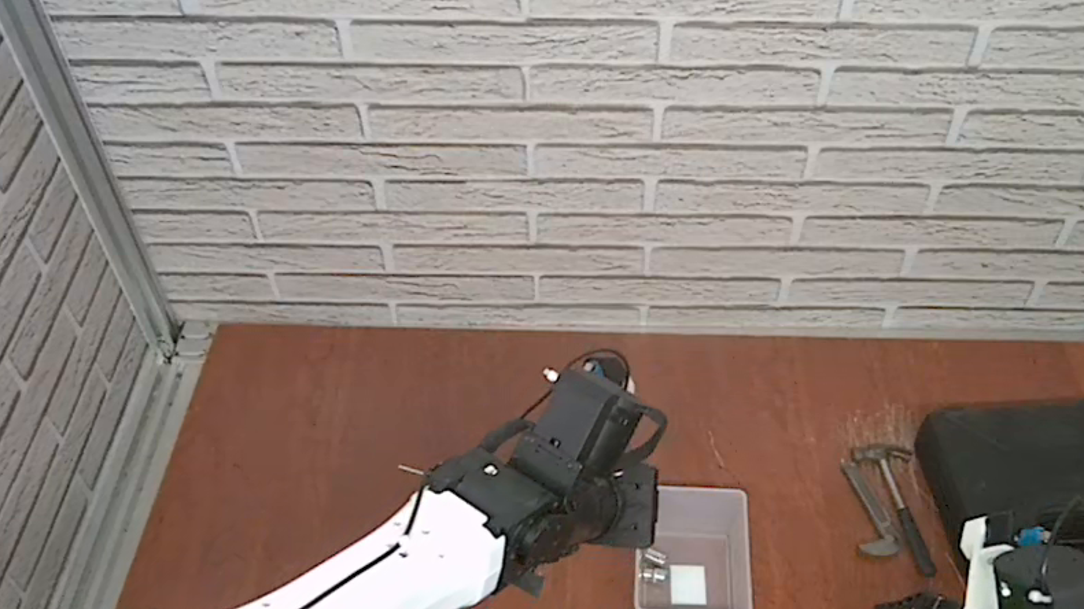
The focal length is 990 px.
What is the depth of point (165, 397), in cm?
119.3
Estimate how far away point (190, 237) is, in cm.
116.2
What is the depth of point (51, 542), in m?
1.030
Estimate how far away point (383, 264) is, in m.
1.190
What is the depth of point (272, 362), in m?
1.207
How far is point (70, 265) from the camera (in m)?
1.062
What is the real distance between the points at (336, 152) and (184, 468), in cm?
38.7
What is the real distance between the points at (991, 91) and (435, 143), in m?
0.579
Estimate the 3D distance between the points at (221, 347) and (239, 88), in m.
0.337
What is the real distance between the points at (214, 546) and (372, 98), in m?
0.492
